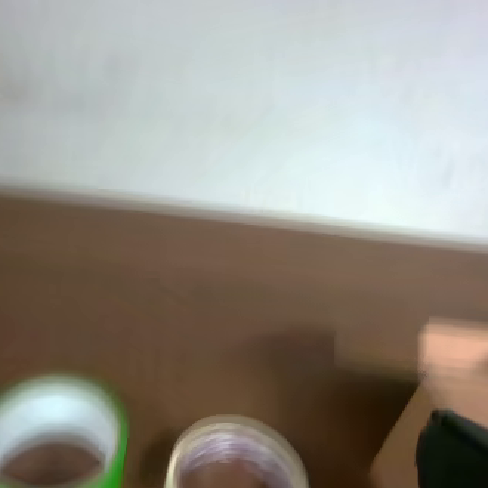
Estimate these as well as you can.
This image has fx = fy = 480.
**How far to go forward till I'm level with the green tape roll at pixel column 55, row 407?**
I'd say 178 mm.

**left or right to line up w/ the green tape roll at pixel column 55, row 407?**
The green tape roll at pixel column 55, row 407? left.

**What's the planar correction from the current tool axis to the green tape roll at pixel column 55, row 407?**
Shift 93 mm left and 155 mm down.

